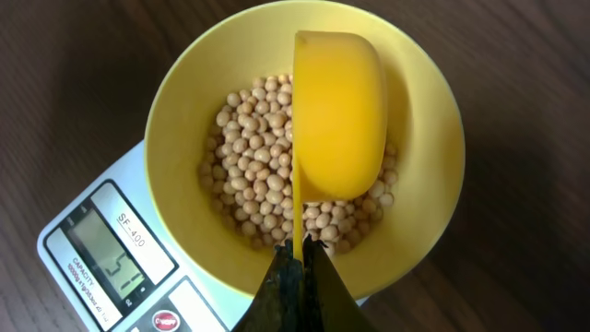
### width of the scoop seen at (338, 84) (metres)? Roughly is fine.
0.03m

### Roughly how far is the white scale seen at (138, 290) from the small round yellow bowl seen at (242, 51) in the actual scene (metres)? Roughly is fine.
0.14m

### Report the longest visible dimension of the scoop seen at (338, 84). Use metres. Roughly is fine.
0.06m

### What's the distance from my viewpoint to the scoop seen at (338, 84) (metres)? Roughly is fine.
0.10m

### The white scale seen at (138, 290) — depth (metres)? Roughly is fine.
0.16m

